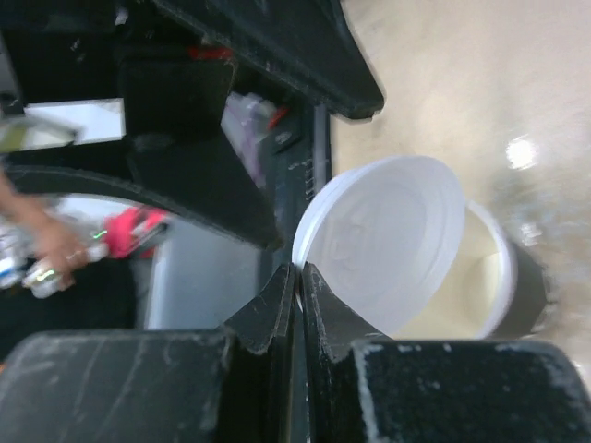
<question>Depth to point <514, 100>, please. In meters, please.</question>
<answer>Approx. 0.283 m</answer>
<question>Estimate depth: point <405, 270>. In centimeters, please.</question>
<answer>Approx. 17.4 cm</answer>
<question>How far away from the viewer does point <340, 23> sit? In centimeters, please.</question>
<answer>Approx. 10.5 cm</answer>
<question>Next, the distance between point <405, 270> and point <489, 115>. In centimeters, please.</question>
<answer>Approx. 19.6 cm</answer>
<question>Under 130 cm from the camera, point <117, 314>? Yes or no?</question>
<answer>Yes</answer>
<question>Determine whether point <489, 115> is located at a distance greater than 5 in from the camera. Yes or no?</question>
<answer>Yes</answer>
